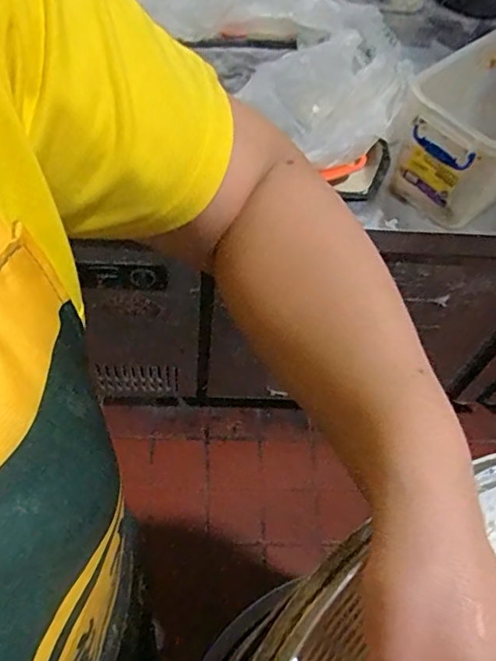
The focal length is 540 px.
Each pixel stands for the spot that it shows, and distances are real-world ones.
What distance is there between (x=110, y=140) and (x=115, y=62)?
2.7 cm

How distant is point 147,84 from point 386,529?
202 millimetres

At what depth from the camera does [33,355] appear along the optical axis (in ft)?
0.73

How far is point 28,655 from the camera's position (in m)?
0.21

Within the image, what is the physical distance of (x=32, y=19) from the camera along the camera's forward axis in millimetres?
209

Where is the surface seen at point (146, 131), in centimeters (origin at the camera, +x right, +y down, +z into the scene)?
(-4.3, -8.0, 24.6)

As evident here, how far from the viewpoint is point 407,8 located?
1.28m

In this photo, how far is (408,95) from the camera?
85.0 cm

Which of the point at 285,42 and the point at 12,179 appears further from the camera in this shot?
the point at 285,42

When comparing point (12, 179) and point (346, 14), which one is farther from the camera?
point (346, 14)

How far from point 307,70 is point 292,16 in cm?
8.1

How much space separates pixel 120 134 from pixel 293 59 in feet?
2.93

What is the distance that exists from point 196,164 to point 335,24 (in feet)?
2.78

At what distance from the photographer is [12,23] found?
20.0 cm

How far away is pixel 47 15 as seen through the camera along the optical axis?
21.6 centimetres

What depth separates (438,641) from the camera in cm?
17.6

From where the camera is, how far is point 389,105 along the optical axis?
2.915 feet

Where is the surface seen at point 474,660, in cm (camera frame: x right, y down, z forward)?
(7.9, 11.5, 17.3)

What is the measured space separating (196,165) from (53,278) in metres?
0.08

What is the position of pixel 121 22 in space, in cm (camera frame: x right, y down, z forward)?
(-5.1, -11.8, 24.0)
